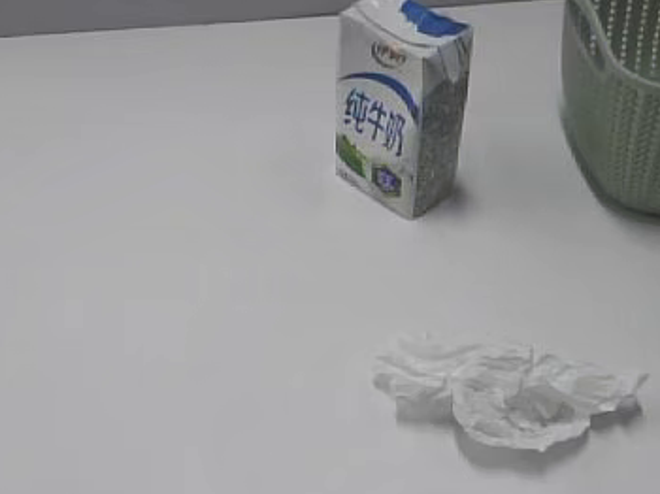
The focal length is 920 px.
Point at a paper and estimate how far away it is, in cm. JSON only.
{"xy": [517, 396], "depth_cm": 42.3}
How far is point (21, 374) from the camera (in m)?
0.461
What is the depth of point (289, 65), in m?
0.647
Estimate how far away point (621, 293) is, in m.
0.490
